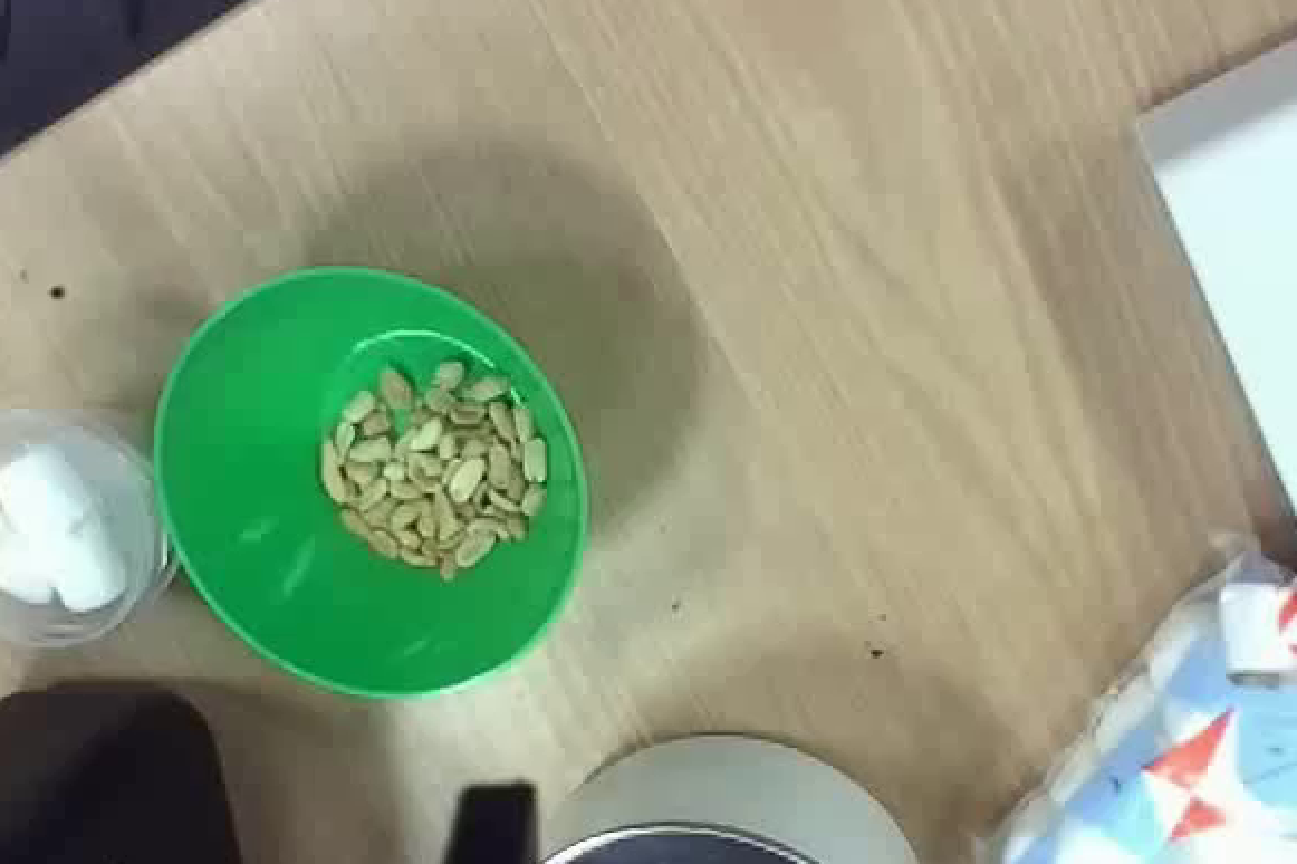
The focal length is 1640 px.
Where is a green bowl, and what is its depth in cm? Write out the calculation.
Position in the image: (257, 463)
Endpoints: (301, 271), (441, 693)
Size in the image = √((441 - 301)² + (693 - 271)²) = 445 px
True size ≈ 15.5 cm
Distance from the camera = focal length × true size / size in the image = 1640 × 15.5 / 445 = 57.1 cm
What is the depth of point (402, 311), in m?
0.58
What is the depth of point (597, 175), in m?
0.58
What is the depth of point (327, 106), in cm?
58.0
